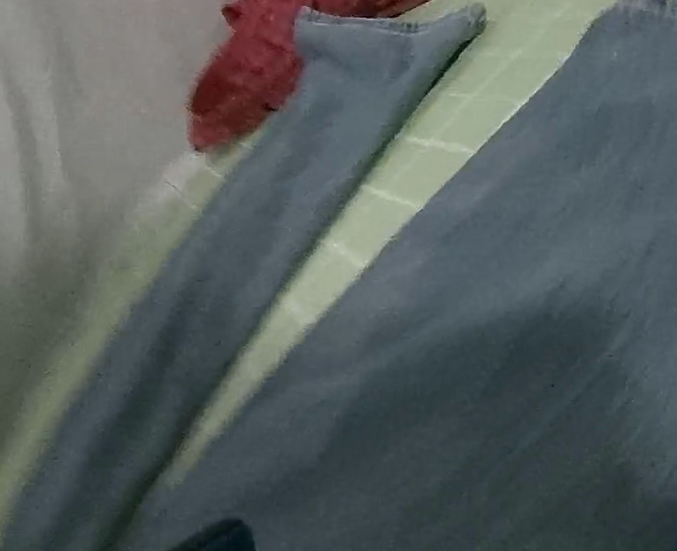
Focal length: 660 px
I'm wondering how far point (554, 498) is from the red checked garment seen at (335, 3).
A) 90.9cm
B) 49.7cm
B
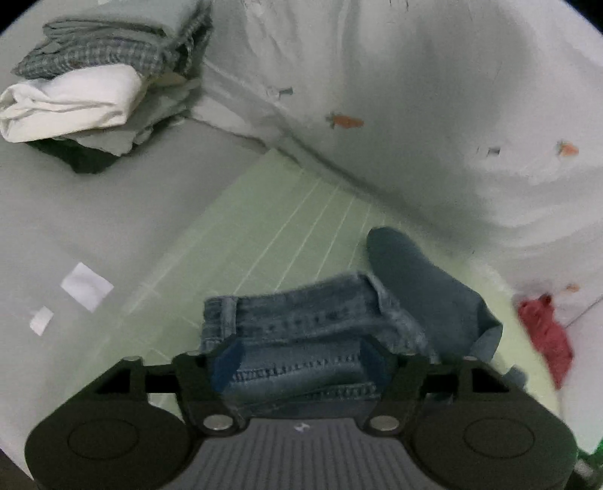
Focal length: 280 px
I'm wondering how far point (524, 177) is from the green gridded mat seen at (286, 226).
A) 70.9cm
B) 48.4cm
B
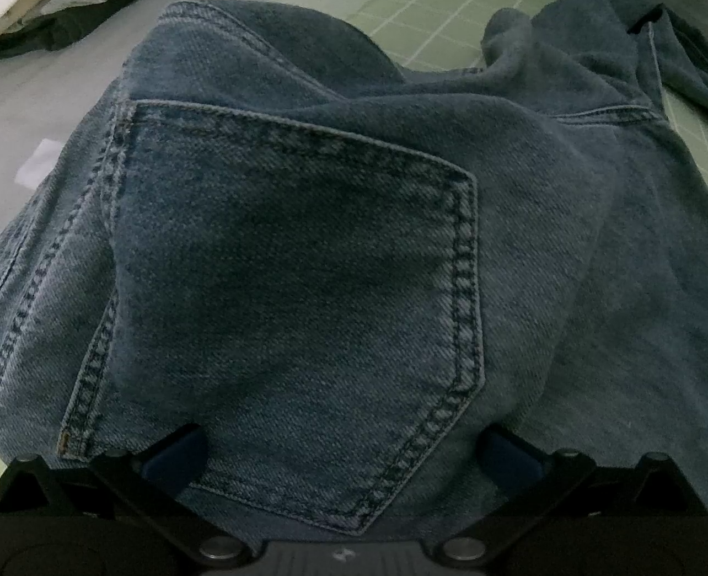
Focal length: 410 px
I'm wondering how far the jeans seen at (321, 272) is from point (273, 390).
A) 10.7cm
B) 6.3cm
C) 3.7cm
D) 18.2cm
C
